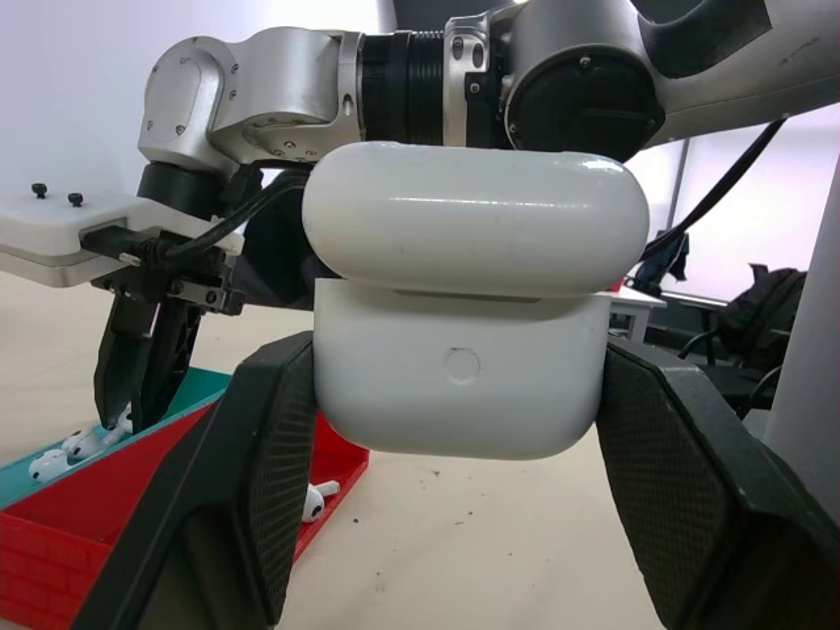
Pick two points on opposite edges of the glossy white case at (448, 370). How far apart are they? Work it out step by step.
True size ~ 4.9 cm
Endpoints: (315, 363), (602, 380)
Size in pixels = sqrt((602 - 315)**2 + (380 - 363)**2) = 288 px
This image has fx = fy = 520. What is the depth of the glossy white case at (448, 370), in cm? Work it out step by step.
Depth = focal length * true size / size in pixels = 520 * 4.9 / 288 = 8.8 cm
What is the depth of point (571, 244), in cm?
7.5
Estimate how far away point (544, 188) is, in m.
0.076
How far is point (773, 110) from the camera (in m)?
0.237
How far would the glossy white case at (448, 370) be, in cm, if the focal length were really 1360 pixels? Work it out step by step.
Depth = focal length * true size / size in pixels = 1360 * 4.9 / 288 = 23.1 cm
